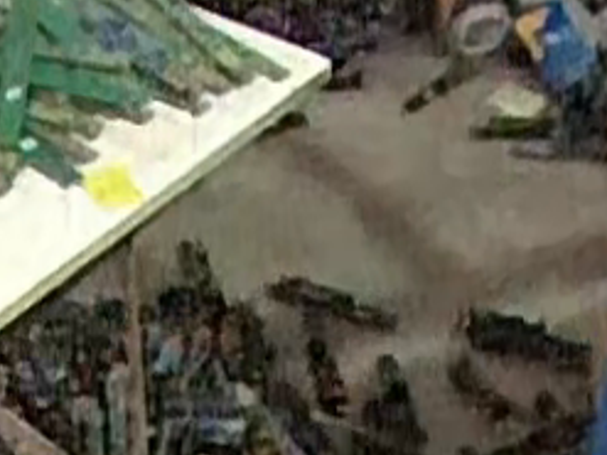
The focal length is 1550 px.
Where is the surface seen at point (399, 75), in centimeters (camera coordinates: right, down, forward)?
(7.4, -11.9, 123.7)

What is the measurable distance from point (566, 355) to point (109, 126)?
56.7 centimetres

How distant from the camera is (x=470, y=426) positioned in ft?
3.531

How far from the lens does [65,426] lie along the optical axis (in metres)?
1.065

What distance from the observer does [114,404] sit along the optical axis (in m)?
1.055

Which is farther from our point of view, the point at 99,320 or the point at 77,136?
the point at 99,320

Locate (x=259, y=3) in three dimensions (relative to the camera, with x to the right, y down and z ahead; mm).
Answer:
(-38, -189, 1319)

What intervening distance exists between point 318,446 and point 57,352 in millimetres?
194

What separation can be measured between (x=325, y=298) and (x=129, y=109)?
0.515 metres

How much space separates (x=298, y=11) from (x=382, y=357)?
34.4cm

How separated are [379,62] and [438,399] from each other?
0.974 ft

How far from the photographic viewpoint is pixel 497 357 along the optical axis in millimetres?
1128

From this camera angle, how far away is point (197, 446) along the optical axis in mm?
1044

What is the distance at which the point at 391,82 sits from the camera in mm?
1232

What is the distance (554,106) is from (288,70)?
60.9 centimetres

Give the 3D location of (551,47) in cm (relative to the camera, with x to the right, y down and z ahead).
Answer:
(19.3, -14.1, 125.5)

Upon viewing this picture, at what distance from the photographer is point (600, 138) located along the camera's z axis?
4.114 ft

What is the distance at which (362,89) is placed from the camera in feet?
4.021

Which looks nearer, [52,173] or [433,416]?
[52,173]

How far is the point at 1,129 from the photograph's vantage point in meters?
0.654
